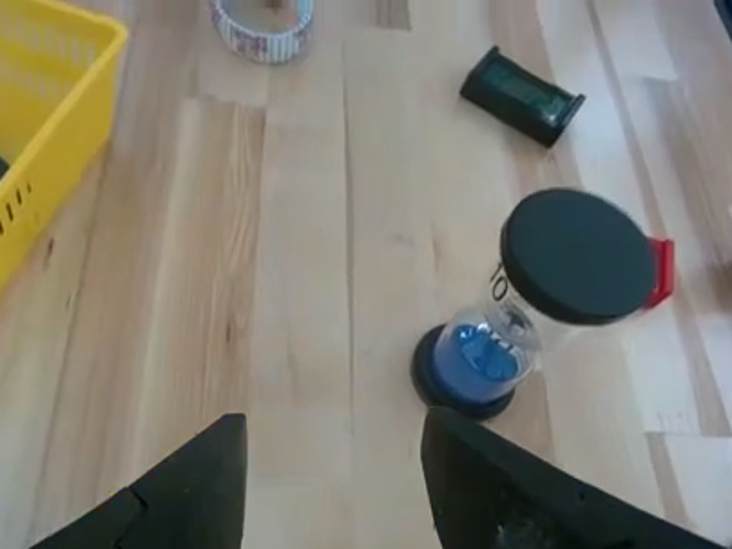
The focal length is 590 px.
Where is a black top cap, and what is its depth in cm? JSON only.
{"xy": [577, 247], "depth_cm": 17.5}
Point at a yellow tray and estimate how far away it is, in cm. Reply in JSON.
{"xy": [8, 62], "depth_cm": 28.4}
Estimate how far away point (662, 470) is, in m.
0.254
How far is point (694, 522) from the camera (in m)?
0.245
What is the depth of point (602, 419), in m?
0.262
